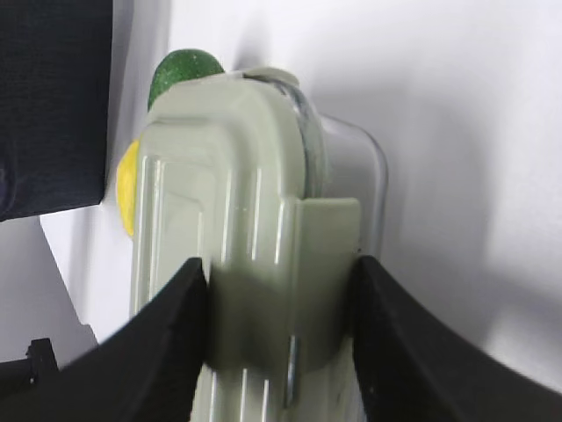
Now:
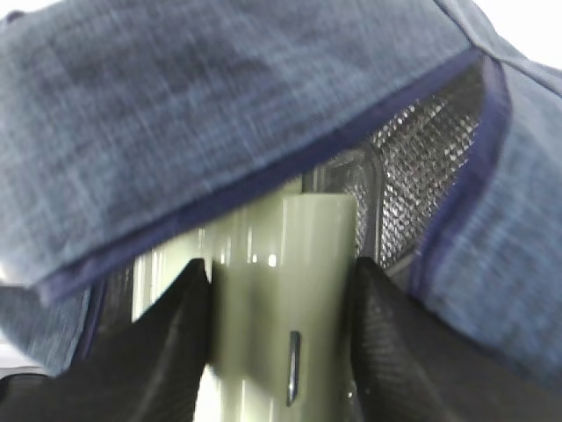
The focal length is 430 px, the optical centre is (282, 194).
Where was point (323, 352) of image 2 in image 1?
moved
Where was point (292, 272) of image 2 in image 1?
moved
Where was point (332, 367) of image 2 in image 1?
moved
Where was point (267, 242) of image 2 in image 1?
moved
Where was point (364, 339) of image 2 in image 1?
on the gripper
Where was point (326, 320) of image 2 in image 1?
moved
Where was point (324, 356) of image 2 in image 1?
moved
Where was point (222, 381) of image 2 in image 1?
moved
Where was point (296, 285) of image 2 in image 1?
moved
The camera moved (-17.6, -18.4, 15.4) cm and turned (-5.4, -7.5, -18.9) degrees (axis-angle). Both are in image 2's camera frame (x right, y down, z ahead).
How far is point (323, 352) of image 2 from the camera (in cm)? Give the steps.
Match in image 1: it moved, so can't triangulate
Depth by eye ≈ 9.0 cm
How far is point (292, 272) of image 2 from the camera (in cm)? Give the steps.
Match in image 1: it moved, so can't triangulate
Depth by eye ≈ 8.9 cm
